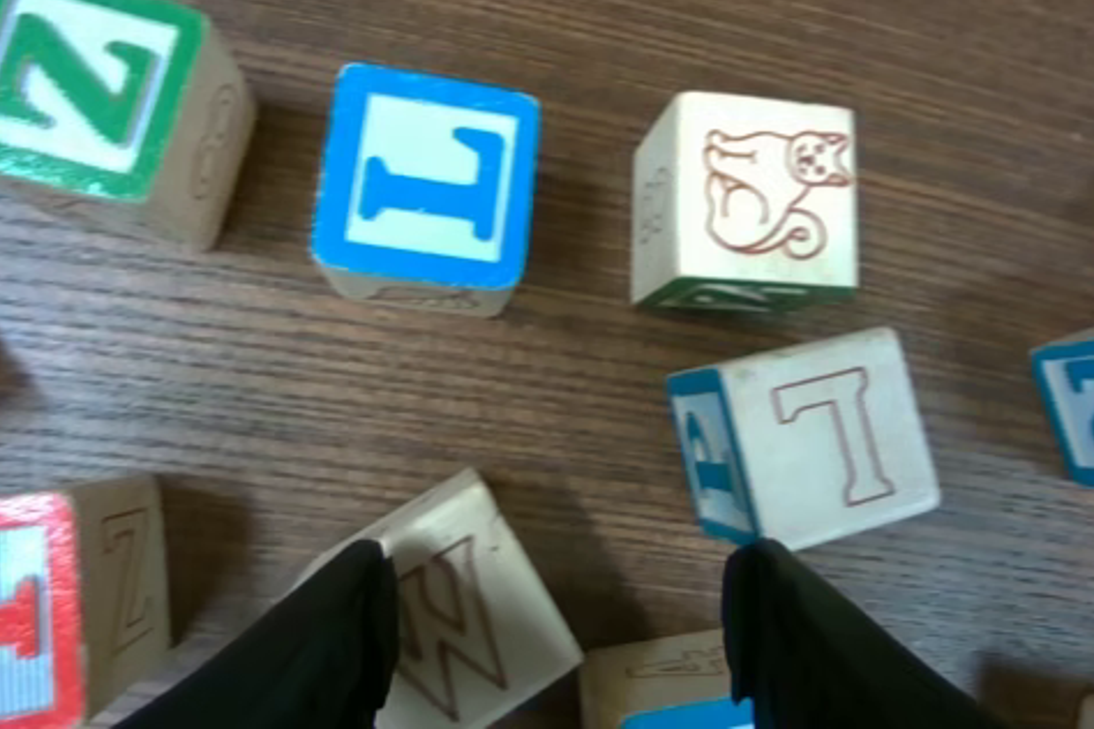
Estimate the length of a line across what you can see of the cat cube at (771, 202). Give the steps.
Real span ≈ 3.9 cm
Opposite edges: (630, 199), (857, 205)
Span in pixels = √((857 − 630)² + (205 − 199)²) = 227 px
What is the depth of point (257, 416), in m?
0.130
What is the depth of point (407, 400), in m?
0.134
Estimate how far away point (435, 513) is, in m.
0.105
